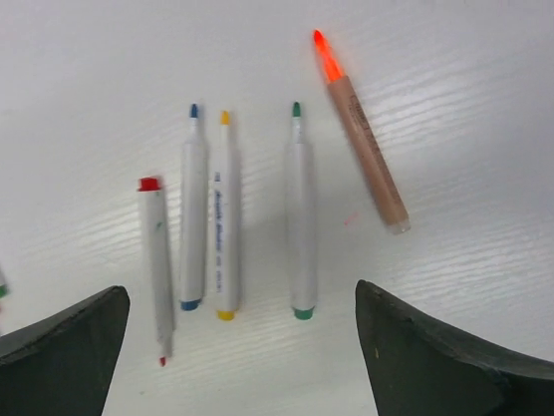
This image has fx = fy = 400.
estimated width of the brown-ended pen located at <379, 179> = 1.1 cm
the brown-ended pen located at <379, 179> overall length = 10.7 cm
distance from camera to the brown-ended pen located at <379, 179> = 19.2 cm
